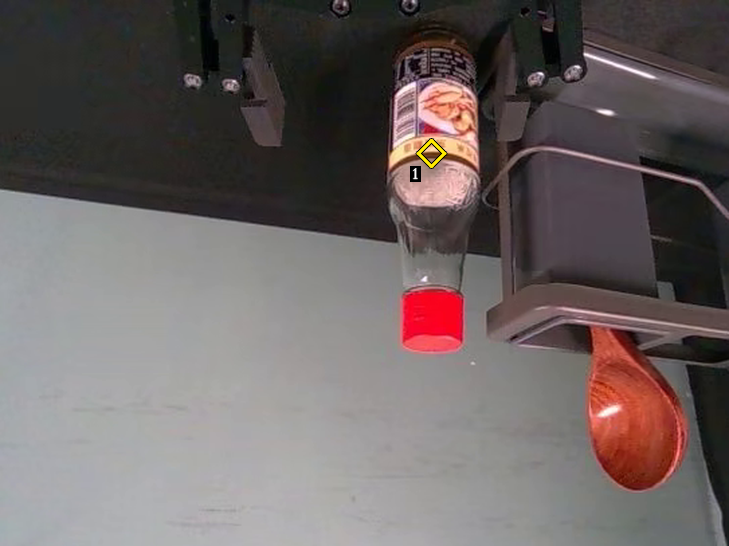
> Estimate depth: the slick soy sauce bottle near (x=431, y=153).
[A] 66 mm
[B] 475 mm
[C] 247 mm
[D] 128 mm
[C] 247 mm
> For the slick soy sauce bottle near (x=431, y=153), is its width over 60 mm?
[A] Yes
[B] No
[B] No
